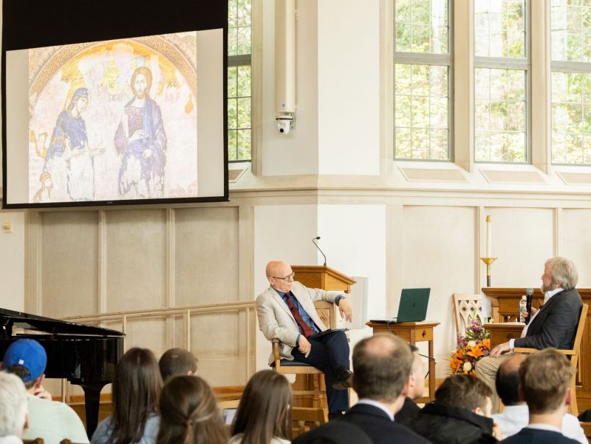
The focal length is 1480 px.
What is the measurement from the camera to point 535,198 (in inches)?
610

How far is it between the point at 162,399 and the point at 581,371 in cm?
747

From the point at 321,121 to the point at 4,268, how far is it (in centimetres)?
440

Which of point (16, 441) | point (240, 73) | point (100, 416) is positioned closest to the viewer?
point (16, 441)

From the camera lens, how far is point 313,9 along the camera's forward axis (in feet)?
48.4

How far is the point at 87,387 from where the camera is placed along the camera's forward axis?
9655mm

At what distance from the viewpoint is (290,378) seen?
48.6ft

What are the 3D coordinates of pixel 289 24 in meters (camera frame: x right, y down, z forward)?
(-0.06, -1.98, 14.82)

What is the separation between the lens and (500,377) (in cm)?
580

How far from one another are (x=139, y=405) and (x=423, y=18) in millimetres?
11136

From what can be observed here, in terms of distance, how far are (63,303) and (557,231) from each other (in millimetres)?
5436

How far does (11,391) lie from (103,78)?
38.7 feet

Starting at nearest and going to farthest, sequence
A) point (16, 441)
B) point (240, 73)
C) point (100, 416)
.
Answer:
1. point (16, 441)
2. point (100, 416)
3. point (240, 73)

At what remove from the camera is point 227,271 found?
15343 mm

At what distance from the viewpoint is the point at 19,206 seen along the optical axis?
53.2 ft

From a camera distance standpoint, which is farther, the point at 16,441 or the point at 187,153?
the point at 187,153

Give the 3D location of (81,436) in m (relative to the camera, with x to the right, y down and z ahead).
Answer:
(-0.83, 0.83, 5.73)

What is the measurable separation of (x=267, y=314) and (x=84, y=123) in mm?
5977

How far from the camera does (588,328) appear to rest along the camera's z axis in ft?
35.8

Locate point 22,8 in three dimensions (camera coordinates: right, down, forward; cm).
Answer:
(-307, -240, 1661)

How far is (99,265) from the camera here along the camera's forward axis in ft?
52.6
